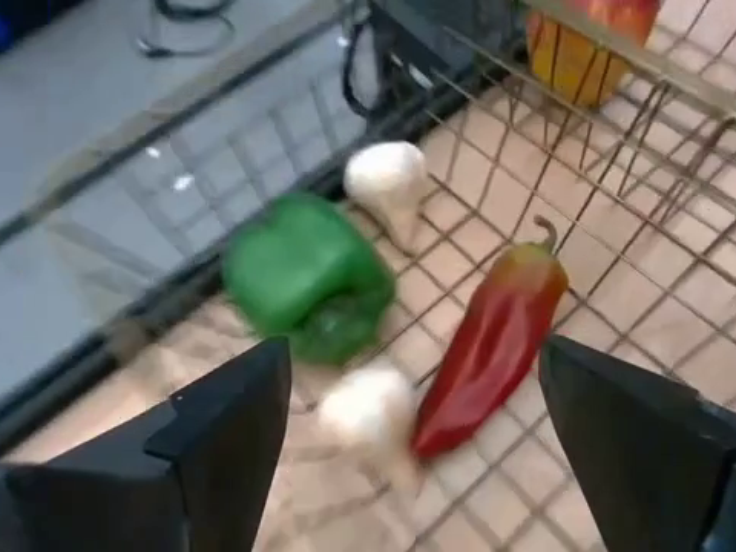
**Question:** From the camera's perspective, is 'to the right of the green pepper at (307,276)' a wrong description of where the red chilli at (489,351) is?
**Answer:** no

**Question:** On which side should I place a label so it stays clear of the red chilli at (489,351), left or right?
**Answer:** left

